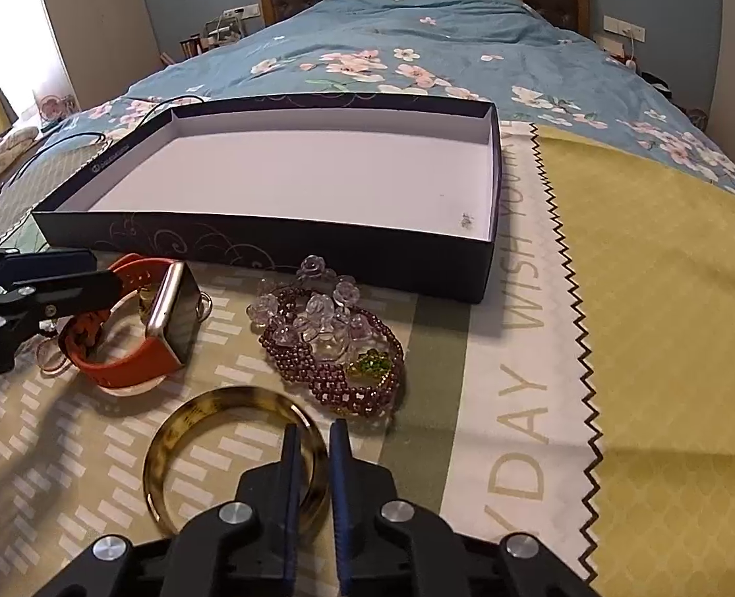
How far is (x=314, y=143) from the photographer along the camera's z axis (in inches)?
11.64

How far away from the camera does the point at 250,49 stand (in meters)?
1.057

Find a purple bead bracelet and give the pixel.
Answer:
[328,341]

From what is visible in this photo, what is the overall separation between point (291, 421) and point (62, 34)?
8.911ft

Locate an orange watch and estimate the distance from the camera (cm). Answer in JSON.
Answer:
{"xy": [171, 321], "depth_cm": 14.3}

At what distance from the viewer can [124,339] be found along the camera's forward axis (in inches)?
6.44

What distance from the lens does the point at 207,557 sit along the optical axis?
56 mm

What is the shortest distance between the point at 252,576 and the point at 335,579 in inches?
1.92

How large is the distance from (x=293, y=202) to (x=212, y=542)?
202mm

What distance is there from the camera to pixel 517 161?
266 mm

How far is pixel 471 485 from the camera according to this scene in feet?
0.372

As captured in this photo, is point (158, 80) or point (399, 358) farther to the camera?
point (158, 80)

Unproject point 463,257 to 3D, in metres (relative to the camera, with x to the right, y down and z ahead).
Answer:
(0.039, -0.016, 0.158)

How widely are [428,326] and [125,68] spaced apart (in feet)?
9.655

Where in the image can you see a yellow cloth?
(671, 341)

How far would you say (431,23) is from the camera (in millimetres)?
1345

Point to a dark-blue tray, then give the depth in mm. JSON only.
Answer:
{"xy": [242, 243], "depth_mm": 184}

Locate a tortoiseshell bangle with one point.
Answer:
[176,441]

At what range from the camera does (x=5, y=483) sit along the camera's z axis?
106mm

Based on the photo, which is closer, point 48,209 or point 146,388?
point 146,388

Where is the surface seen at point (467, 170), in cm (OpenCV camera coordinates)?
(6.7, -8.4, 25.4)

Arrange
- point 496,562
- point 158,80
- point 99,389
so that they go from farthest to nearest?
1. point 158,80
2. point 99,389
3. point 496,562
